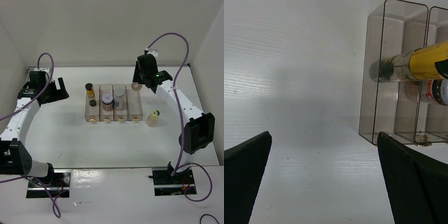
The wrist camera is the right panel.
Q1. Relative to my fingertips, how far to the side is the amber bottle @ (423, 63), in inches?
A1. 4.4in to the right.

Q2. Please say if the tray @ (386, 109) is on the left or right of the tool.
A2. Right.

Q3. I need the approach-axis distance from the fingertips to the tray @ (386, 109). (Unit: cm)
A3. 15.6cm.

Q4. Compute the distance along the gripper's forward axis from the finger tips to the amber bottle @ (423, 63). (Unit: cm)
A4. 9.6cm.

